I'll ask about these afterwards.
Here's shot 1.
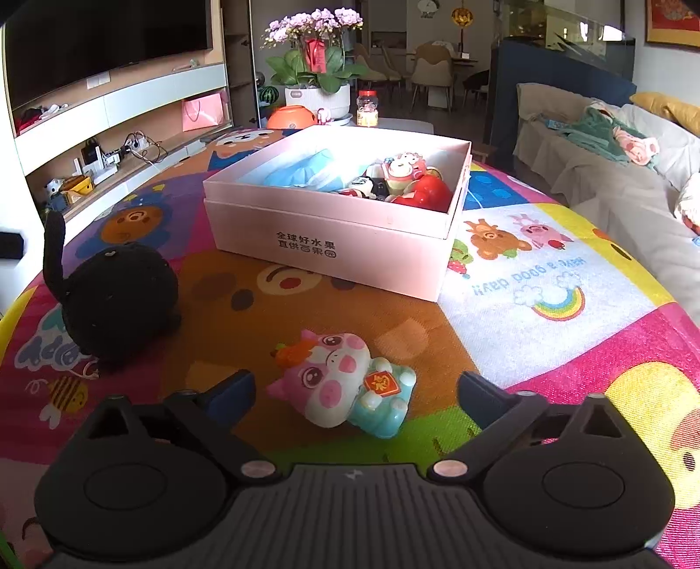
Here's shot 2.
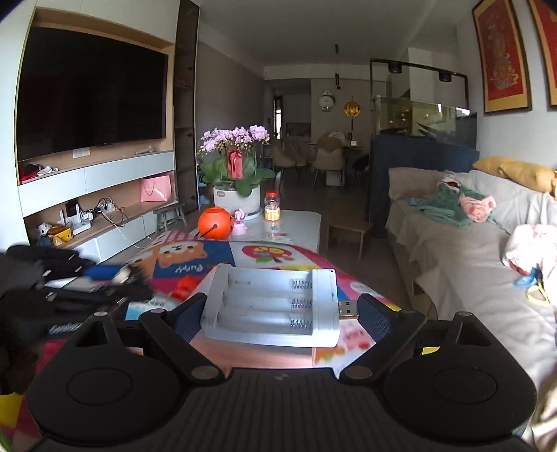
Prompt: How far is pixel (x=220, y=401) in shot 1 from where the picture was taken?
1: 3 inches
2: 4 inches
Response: 2

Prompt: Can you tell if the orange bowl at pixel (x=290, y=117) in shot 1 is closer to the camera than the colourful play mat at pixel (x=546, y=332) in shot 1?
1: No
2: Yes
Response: 1

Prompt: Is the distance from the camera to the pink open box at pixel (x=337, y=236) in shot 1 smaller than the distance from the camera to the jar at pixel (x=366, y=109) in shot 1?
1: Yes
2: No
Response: 1

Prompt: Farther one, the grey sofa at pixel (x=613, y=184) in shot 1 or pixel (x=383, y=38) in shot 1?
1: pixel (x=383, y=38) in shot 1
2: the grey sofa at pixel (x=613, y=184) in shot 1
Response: 1

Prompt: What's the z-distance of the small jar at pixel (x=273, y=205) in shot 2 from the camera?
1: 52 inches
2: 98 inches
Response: 1

